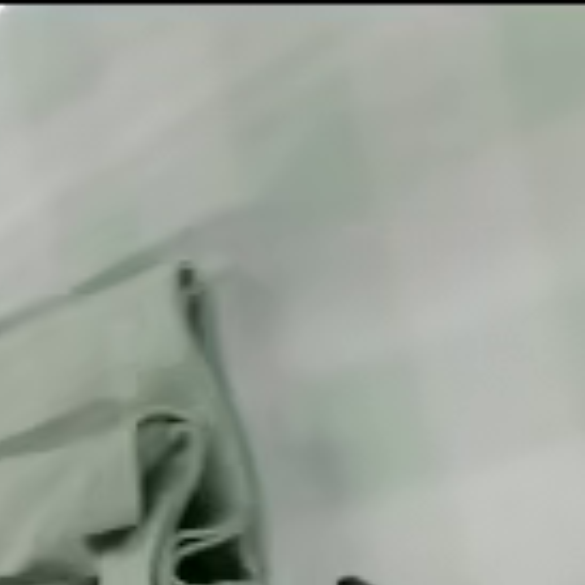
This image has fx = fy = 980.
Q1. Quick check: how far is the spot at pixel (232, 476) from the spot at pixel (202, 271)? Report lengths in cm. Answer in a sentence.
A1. The Euclidean distance from the spot at pixel (232, 476) to the spot at pixel (202, 271) measures 6.9 cm.

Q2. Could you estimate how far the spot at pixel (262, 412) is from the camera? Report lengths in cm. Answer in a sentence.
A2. Measured from the camera, the spot at pixel (262, 412) is 31.7 cm away.

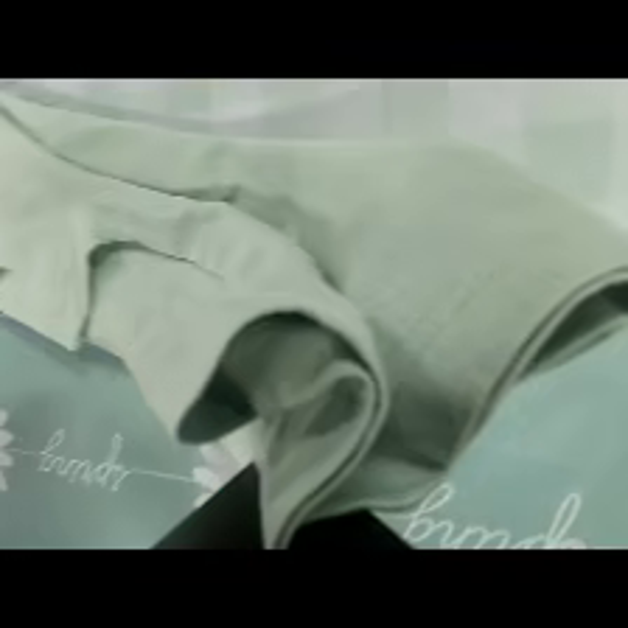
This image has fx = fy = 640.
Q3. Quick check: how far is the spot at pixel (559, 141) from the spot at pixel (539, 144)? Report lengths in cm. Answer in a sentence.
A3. The Euclidean distance from the spot at pixel (559, 141) to the spot at pixel (539, 144) measures 0.9 cm.

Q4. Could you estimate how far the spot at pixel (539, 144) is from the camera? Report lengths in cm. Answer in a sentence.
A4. Measured from the camera, the spot at pixel (539, 144) is 33.0 cm away.

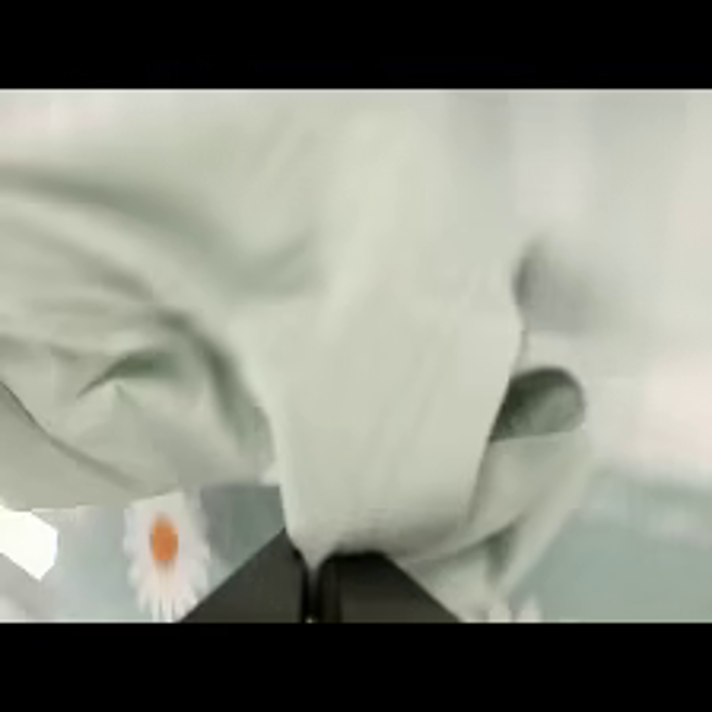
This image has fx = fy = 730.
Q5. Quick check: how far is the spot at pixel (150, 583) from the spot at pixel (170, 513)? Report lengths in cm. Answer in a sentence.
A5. The Euclidean distance from the spot at pixel (150, 583) to the spot at pixel (170, 513) measures 6.2 cm.

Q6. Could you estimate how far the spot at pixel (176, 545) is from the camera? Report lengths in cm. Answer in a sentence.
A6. Measured from the camera, the spot at pixel (176, 545) is 53.8 cm away.

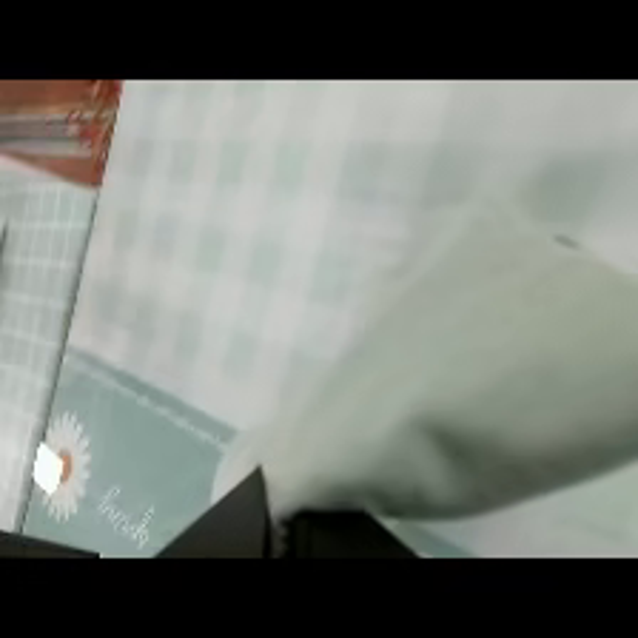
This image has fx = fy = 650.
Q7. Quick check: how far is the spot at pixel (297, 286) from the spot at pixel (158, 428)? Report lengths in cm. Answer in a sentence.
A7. The Euclidean distance from the spot at pixel (297, 286) to the spot at pixel (158, 428) measures 22.4 cm.

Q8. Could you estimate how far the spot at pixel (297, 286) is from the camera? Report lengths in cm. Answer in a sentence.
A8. Measured from the camera, the spot at pixel (297, 286) is 51.7 cm away.

